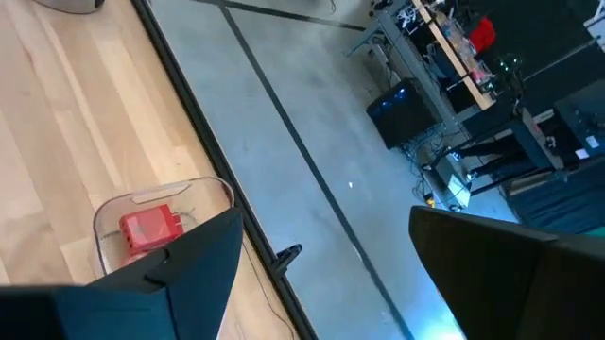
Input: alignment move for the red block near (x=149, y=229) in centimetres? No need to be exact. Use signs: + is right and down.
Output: (-20, 15)
